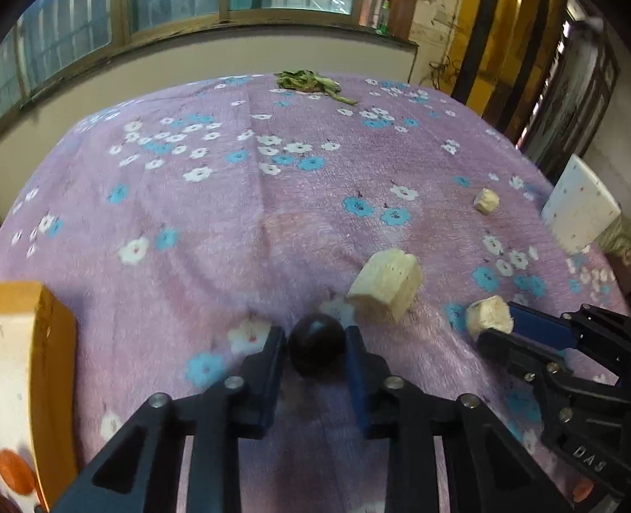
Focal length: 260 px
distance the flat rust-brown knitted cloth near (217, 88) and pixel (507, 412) not found
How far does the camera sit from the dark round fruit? 10.8 cm
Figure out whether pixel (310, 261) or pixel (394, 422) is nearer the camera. pixel (394, 422)
